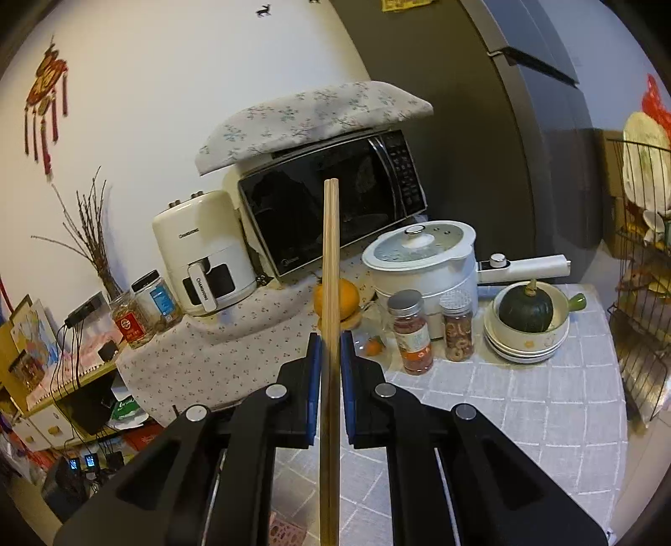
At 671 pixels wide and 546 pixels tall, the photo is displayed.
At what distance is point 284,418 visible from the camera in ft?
0.243

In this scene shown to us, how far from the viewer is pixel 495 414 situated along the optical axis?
0.926 feet

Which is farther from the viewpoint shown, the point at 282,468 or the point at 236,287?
the point at 236,287

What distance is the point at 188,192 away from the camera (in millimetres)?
748

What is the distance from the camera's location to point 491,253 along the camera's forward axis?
733mm

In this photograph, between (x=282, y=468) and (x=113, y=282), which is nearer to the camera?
(x=282, y=468)

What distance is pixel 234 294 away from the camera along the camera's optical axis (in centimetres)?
62.5

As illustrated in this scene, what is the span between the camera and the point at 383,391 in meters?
0.081

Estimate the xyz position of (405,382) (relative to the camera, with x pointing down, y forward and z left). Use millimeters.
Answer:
(185, 418, -131)

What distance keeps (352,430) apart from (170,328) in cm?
68.5

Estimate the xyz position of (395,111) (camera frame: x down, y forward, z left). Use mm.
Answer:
(-416, 538, -161)

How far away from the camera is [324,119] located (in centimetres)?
51.4

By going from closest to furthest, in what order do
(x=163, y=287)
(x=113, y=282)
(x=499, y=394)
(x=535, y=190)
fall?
(x=499, y=394) < (x=535, y=190) < (x=163, y=287) < (x=113, y=282)

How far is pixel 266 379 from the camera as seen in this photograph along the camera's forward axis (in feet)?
2.179

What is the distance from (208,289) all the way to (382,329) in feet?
1.295

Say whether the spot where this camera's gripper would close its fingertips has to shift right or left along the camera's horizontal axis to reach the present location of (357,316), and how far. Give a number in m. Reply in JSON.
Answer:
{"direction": "right", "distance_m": 0.043}

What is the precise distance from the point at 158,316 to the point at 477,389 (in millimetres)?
763

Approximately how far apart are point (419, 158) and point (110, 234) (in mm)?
1170

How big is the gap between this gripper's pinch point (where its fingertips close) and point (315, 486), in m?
0.308

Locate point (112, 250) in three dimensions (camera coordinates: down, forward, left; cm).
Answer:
(-10.0, 68.0, 79.1)

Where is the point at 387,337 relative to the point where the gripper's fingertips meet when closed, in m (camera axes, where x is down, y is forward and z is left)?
(0.090, 0.403, -0.119)

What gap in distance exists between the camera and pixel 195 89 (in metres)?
0.645

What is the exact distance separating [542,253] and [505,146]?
0.999 feet

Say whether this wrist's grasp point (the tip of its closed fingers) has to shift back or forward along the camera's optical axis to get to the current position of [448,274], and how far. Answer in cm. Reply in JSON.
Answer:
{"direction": "forward", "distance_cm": 27.5}

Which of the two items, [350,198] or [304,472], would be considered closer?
[304,472]

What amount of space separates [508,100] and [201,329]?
969 mm

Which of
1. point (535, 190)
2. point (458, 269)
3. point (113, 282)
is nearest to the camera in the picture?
point (458, 269)
